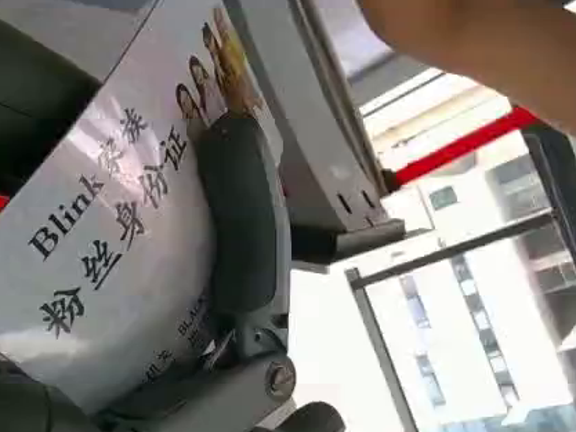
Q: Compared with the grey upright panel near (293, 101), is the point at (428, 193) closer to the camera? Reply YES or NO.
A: NO.
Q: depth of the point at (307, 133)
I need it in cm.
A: 128.7 cm.
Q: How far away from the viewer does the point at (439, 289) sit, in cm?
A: 357.4 cm.
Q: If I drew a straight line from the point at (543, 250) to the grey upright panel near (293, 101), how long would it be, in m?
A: 2.436 m.
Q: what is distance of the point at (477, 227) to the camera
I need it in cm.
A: 347.5 cm.
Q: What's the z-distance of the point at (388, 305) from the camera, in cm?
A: 371.5 cm.
